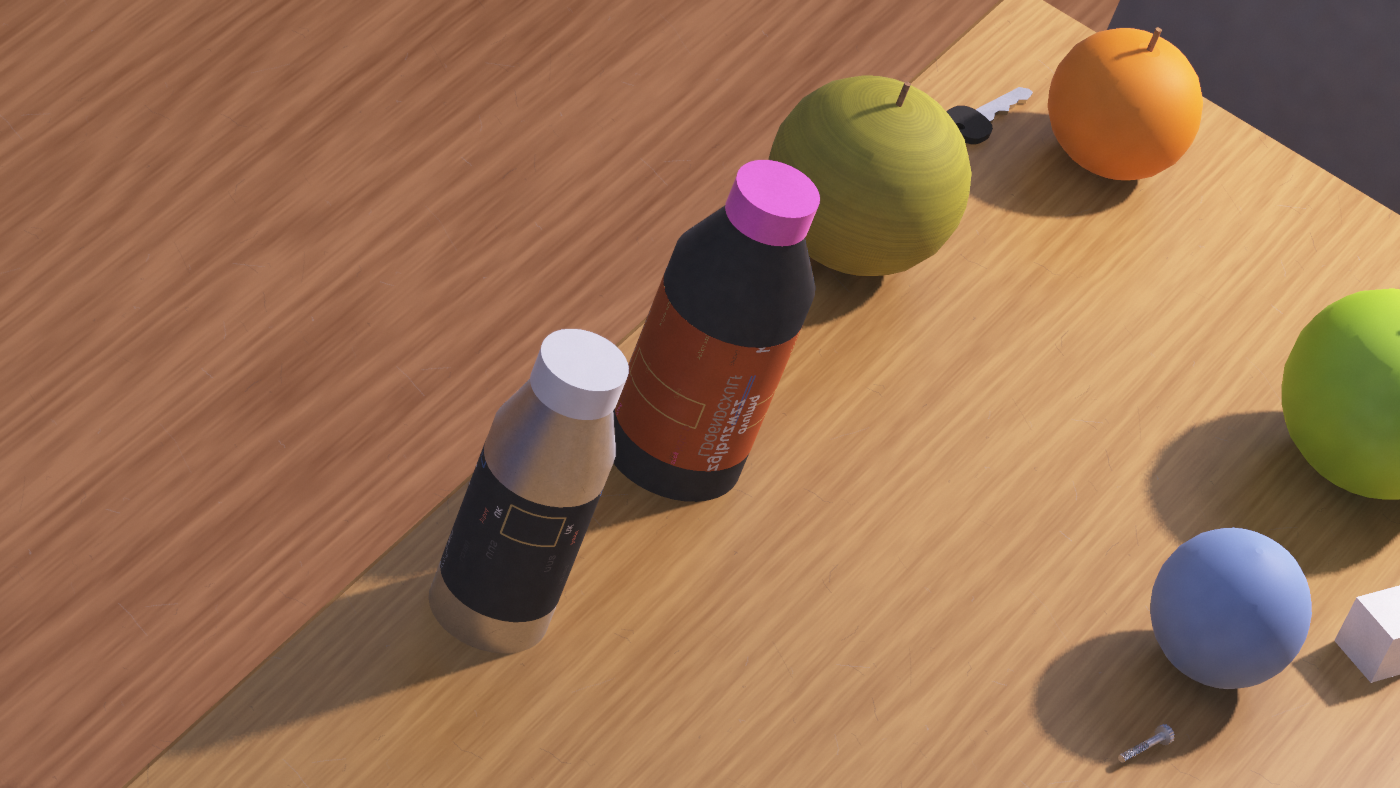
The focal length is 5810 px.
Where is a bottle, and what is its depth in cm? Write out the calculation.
Pixel: (718, 338)
Opposite edges: (653, 302), (789, 356)
Span in pixels = sqrt((789 - 653)^2 + (356 - 302)^2) = 146 px
Real span ≈ 5.1 cm
Distance from the camera = focal length * real span / span in pixels = 5810 * 5.1 / 146 = 203.0 cm
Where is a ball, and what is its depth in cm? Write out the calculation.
Pixel: (1230, 608)
Opposite edges: (1150, 608), (1311, 608)
Span in pixels = 1311 - 1150 = 161 px
Real span ≈ 5.6 cm
Distance from the camera = focal length * real span / span in pixels = 5810 * 5.6 / 161 = 202.1 cm
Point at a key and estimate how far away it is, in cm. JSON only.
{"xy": [984, 115], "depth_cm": 227.4}
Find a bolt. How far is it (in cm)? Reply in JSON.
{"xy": [1160, 737], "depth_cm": 202.4}
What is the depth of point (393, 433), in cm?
319.1
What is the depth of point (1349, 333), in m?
2.132
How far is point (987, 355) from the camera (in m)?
2.164
